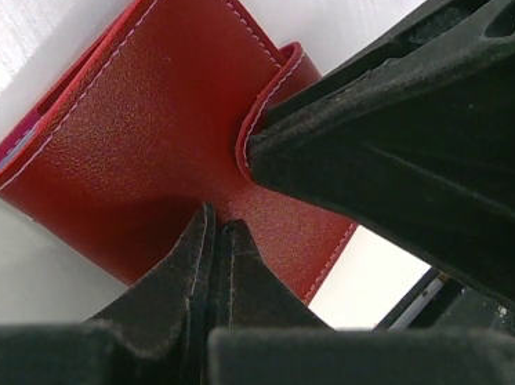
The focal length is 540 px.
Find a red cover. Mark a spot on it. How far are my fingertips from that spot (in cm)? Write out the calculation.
Where the fingertips would meet: pixel (226, 232), depth ≈ 14.9 cm
Red cover: pixel (137, 137), depth ≈ 13.4 cm
Ahead = object depth - fingertip depth = 13.4 - 14.9 = -1.5 cm
Right of the fingertips ≈ -2.1 cm
Down from the fingertips ≈ -2.5 cm
Distance = sqrt(ahead^2 + right^2 + down^2) = sqrt((-1.5)^2 + (-2.1)^2 + (-2.5)^2) = 3.6 cm
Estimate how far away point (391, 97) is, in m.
0.105
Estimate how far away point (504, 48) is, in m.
0.082
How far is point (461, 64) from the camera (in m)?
0.090
